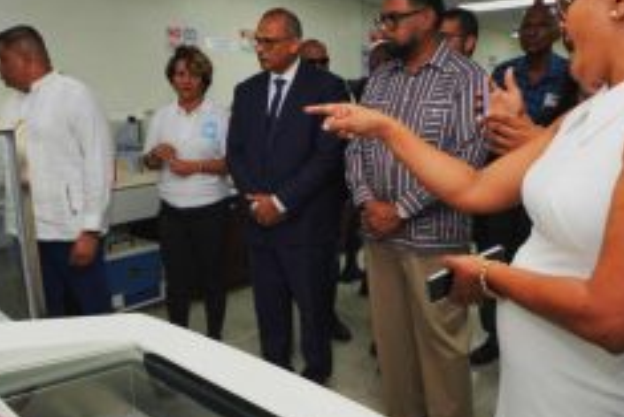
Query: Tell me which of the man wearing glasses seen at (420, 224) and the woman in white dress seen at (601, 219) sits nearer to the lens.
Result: the woman in white dress
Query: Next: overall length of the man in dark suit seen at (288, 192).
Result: about 1.47 meters
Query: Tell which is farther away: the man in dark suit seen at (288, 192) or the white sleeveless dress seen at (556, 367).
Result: the man in dark suit
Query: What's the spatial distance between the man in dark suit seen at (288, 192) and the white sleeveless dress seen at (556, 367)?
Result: about 1.54 meters
